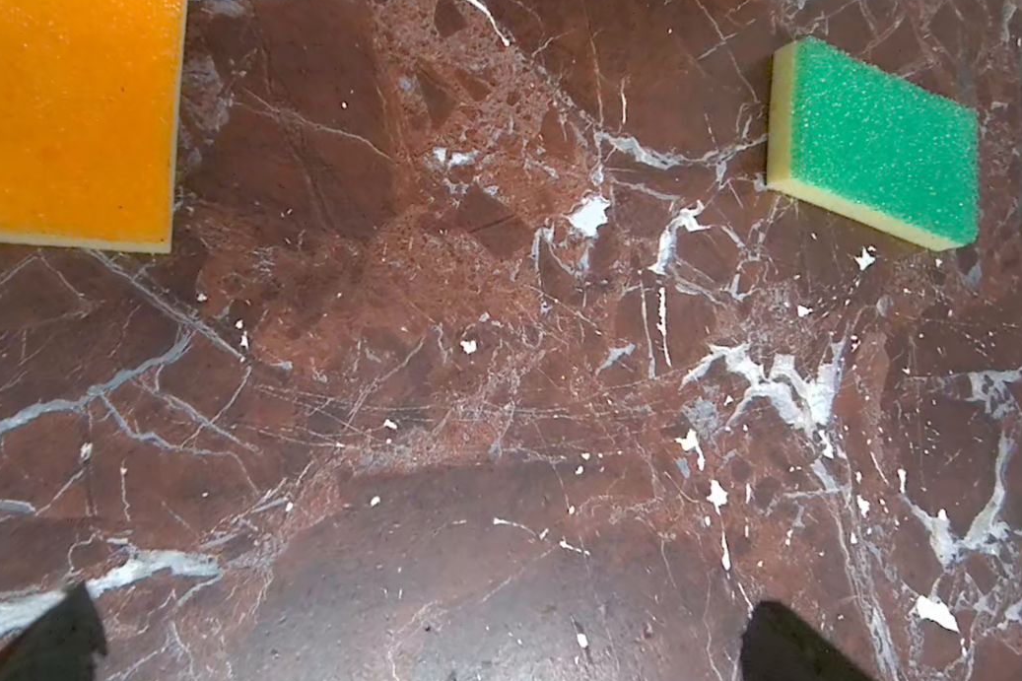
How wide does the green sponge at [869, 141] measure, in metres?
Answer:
0.072
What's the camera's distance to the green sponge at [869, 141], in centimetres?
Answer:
31.7
